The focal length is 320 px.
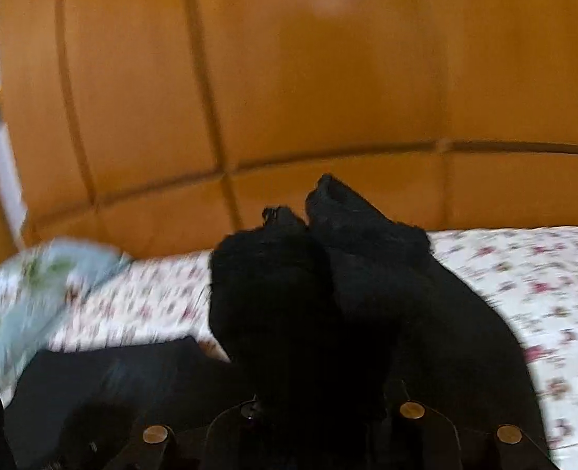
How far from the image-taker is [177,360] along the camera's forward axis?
1.085ft

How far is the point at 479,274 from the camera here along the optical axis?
383mm

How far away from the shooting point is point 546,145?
1.378ft

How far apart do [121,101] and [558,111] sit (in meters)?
0.840

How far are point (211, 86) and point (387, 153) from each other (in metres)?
0.334

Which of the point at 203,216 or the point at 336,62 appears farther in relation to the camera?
the point at 203,216

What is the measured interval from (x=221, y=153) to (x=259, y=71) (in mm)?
166

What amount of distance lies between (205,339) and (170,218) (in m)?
0.350

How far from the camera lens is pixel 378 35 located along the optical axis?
0.428m

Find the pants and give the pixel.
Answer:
(320, 295)

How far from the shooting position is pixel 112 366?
34.1 cm

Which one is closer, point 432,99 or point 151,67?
point 432,99

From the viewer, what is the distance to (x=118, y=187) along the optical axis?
657 mm

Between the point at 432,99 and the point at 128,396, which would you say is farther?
the point at 432,99

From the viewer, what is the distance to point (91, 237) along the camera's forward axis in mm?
740

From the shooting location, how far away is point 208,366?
0.312 meters

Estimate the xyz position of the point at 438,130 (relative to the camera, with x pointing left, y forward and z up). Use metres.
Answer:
(-0.241, 0.472, 0.179)

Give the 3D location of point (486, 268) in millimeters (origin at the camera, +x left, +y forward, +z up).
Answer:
(-279, 391, -44)
